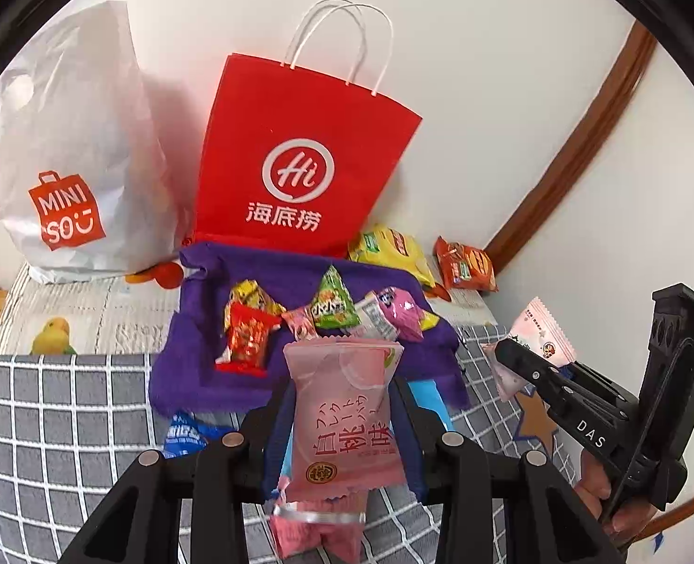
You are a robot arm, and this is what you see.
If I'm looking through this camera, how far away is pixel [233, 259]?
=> 36.0 cm.
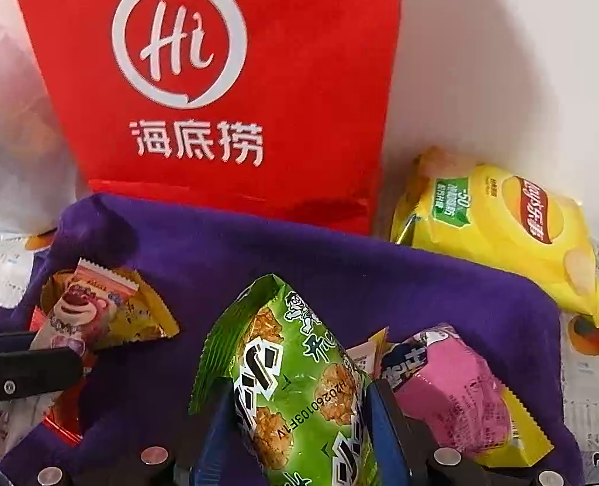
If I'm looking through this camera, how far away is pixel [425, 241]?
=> 22.6 cm.
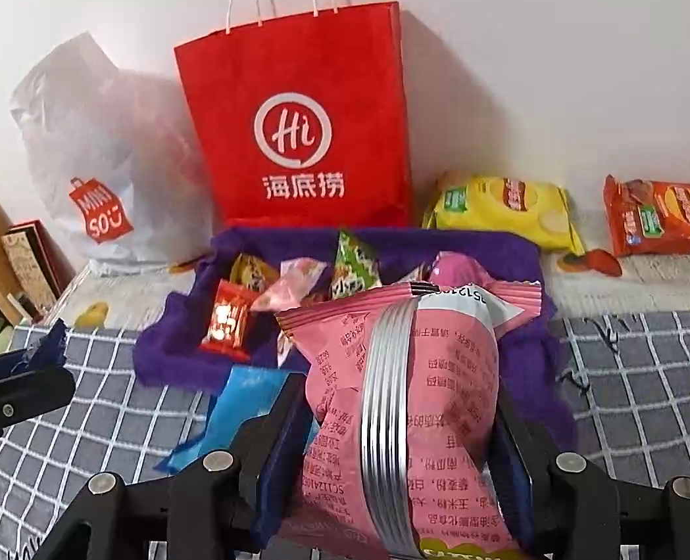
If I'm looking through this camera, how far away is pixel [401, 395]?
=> 7.5 cm.
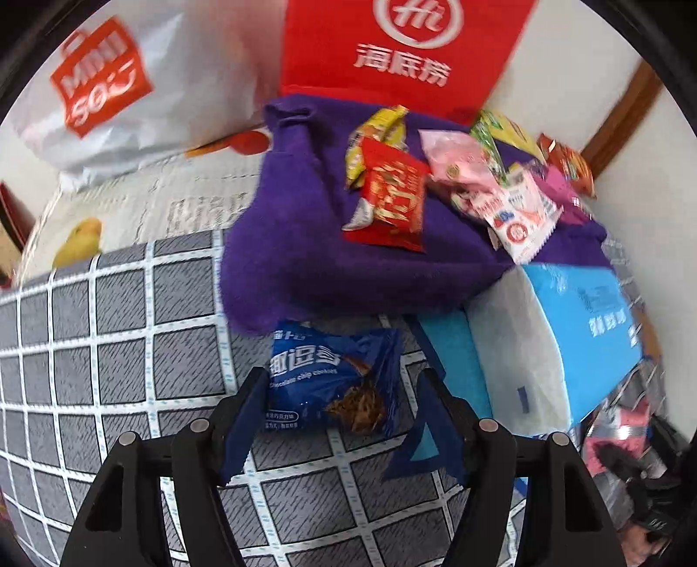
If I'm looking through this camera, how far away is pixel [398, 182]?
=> 14.5 cm.
